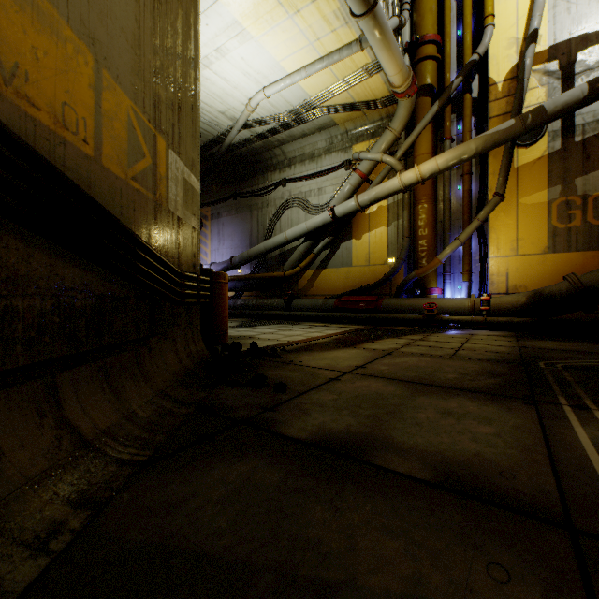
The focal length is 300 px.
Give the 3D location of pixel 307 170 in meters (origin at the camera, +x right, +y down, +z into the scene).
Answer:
(0.33, -5.27, 12.26)

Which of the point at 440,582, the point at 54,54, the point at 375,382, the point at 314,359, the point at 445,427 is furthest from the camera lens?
the point at 314,359

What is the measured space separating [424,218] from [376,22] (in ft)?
16.7

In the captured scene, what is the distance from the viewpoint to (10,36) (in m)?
1.15

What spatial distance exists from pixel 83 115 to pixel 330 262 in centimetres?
1039

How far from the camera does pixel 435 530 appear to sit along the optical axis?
0.97m

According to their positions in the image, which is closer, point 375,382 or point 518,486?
point 518,486

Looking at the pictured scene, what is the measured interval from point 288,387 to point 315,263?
9.76m

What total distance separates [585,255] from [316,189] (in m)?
8.56

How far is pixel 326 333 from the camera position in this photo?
6527 mm

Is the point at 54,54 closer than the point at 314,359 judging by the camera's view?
Yes

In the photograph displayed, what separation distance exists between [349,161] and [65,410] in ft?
38.1

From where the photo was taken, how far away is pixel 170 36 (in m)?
2.60

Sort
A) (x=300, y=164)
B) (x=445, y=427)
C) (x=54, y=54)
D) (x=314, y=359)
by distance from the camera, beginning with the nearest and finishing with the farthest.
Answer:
(x=54, y=54)
(x=445, y=427)
(x=314, y=359)
(x=300, y=164)

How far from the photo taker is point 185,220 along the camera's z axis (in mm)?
2951

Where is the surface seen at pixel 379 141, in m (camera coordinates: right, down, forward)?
(2.62, -5.16, 9.80)

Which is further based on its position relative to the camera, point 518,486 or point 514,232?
point 514,232

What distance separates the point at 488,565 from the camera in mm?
837

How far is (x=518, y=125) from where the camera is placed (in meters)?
7.33

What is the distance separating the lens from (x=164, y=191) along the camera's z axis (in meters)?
2.47

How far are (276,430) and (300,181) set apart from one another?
1207cm

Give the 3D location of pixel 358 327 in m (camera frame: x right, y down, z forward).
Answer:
(1.60, 0.74, 8.08)

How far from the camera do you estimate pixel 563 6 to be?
25.5 feet
